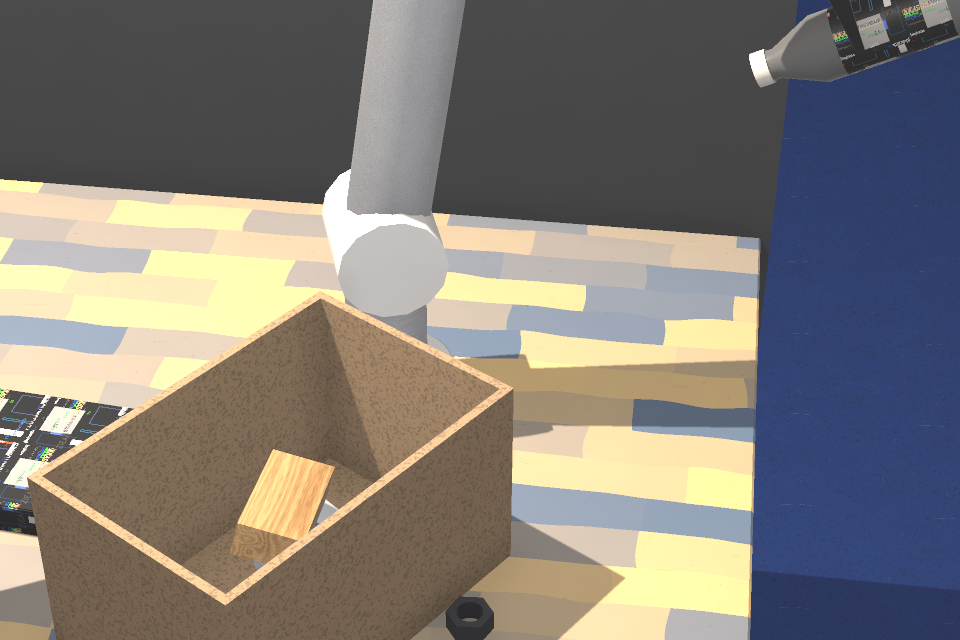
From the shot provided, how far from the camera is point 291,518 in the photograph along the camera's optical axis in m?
1.33

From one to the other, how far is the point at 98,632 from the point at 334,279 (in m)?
0.55

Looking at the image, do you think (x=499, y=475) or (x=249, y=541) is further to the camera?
(x=499, y=475)

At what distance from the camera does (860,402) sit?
3084 mm

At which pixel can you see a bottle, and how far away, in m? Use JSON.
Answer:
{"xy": [879, 35], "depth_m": 1.508}

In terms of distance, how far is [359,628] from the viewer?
134.9 centimetres

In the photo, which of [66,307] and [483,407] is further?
[66,307]

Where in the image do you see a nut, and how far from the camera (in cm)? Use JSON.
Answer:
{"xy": [469, 611], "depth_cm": 143.0}

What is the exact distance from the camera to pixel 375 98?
146.0 centimetres

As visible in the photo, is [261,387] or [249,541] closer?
[249,541]

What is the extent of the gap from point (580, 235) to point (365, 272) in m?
0.41

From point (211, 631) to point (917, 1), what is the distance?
753 millimetres

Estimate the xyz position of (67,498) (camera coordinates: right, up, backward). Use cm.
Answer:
(-28.7, -12.4, -128.9)

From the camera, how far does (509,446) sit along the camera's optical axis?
4.665ft

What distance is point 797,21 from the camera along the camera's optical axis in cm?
422.3

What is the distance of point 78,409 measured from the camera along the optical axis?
159.9 cm

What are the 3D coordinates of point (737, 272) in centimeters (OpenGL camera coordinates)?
(25.3, 4.7, -182.2)

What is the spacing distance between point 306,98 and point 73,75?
240mm

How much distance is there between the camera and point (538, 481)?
5.136 feet
